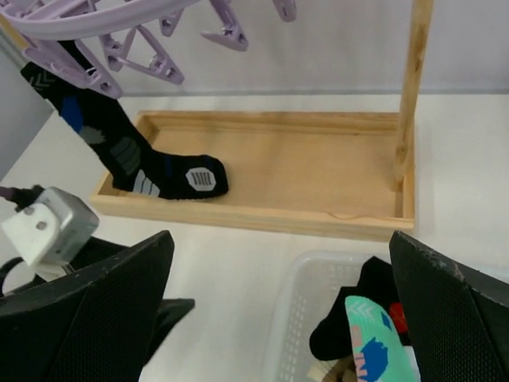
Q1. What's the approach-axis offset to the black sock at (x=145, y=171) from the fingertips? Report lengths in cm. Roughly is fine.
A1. approximately 29 cm

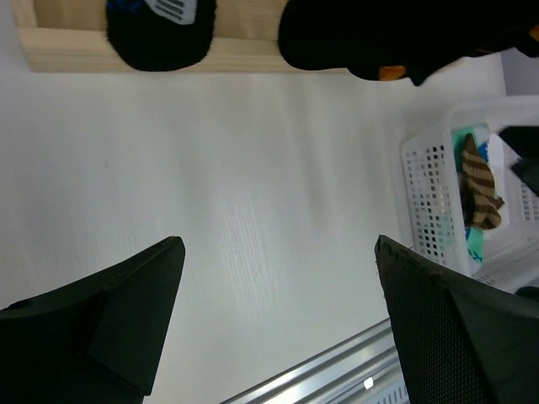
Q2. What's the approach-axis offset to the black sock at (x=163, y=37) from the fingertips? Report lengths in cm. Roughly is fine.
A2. approximately 21 cm

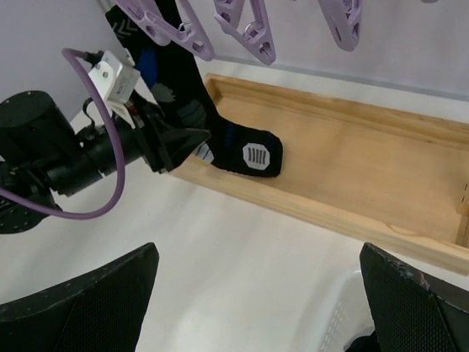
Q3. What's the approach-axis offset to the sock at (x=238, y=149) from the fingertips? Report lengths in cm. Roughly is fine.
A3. approximately 34 cm

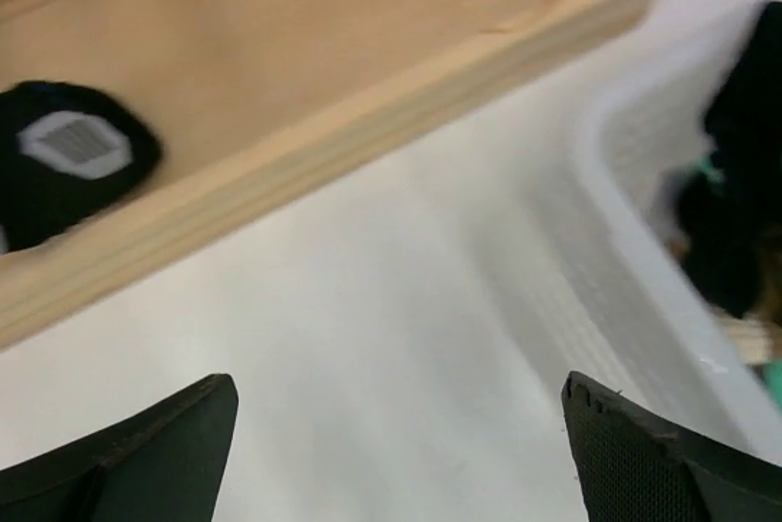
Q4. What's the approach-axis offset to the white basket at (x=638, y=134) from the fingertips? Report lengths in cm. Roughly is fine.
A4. approximately 17 cm

